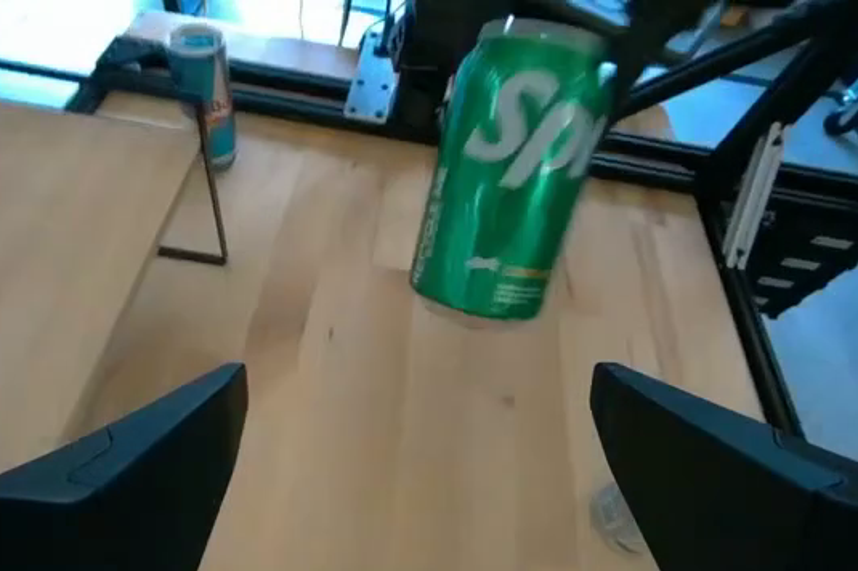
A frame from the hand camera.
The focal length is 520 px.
1. Are my finger tips less than 85 cm off from the slim can at column 198, row 64? True or false?
true
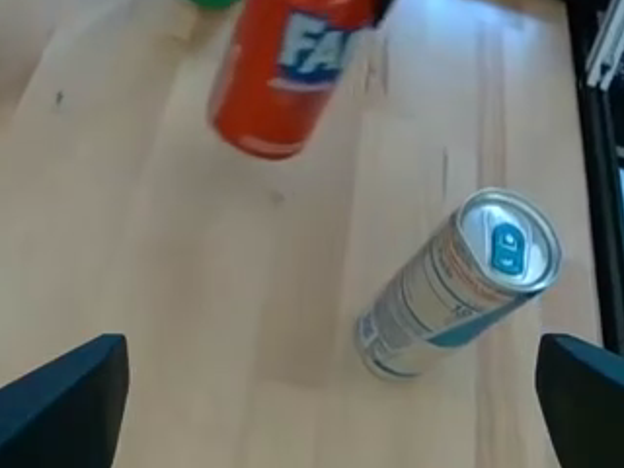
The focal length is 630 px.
2. Are my finger tips less than 30 cm off from the slim can at column 484, row 266? True or false?
true
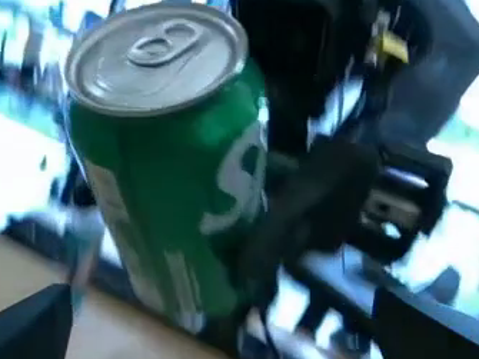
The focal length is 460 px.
3. Are my finger tips less than 9 cm off from the green Sprite can at column 165, row 86? True or false?
true
